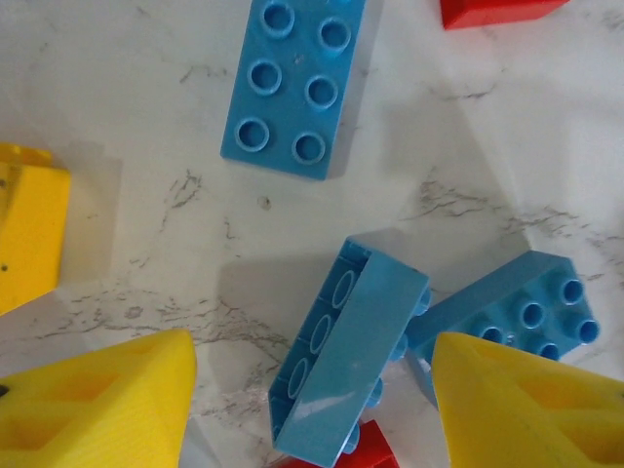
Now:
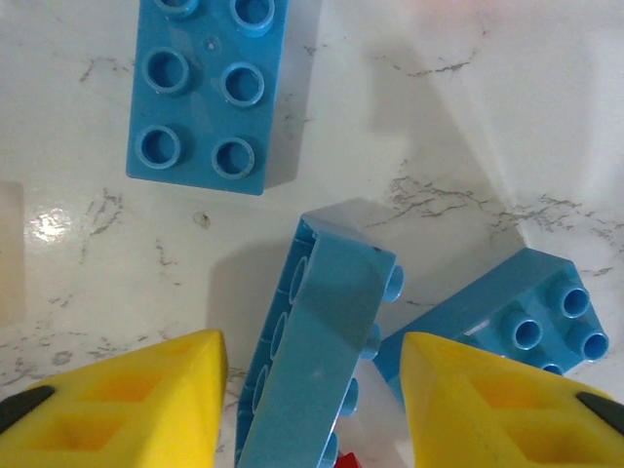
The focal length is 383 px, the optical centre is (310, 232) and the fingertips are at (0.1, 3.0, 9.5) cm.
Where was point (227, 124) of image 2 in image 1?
[305, 121]
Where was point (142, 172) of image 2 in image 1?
[235, 153]
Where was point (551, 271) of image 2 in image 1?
[552, 266]
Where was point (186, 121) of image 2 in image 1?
[274, 116]
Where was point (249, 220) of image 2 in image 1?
[303, 206]
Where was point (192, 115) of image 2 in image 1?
[279, 112]
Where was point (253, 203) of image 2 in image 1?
[308, 192]
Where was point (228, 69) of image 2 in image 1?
[312, 79]
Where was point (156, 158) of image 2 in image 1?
[247, 143]
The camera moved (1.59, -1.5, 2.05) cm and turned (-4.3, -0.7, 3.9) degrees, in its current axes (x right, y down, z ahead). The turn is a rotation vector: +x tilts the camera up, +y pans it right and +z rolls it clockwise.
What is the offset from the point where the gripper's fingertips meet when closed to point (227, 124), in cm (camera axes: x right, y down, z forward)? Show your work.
Match in image 1: (305, 121)
Lens distortion: small
With the camera's turn undone = (305, 121) rotated by (4.3, 0.7, -3.9) degrees = (301, 90)
Disparity in x = 301 - 227 = 74 px
Pixels from centre = 301 - 310 = -9 px
Depth = (focal length * move right - pixels from centre * move ahead) / disparity = (383 * 1.59 - (-9) * 2.05) / 74 = (608.97 - (-18.45)) / 74 = 627.42 / 74 = 8.5 cm
Right of the camera = (x - centre x) * depth / focal length = (227 - 310) * 8.5 / 383 = -1.8 cm
Down from the camera = (y - centre y) * depth / focal length = (124 - 232) * 8.5 / 383 = -2.4 cm
From the fingertips = (right, down, depth) - fingertips = (-1.8, -2.4, 8.5) - (0.1, 3.0, 9.5) = (-1.9, -5.4, -1.0) cm
Between the fingers? no
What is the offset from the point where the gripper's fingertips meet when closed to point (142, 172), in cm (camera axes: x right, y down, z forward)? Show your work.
Match in image 1: (235, 153)
Lens distortion: small
With the camera's turn undone = (235, 153) rotated by (4.3, 0.7, -3.9) degrees = (232, 128)
Disparity in x = 232 - 142 = 90 px
Pixels from centre = 232 - 310 = -78 px
Depth = (focal length * move right - pixels from centre * move ahead) / disparity = (383 * 1.59 - (-78) * 2.05) / 90 = (608.97 - (-159.9)) / 90 = 768.87 / 90 = 8.5 cm
Right of the camera = (x - centre x) * depth / focal length = (142 - 310) * 8.5 / 383 = -3.7 cm
Down from the camera = (y - centre y) * depth / focal length = (172 - 232) * 8.5 / 383 = -1.3 cm
From the fingertips = (right, down, depth) - fingertips = (-3.7, -1.3, 8.5) - (0.1, 3.0, 9.5) = (-3.8, -4.3, -1.0) cm
Between the fingers? no
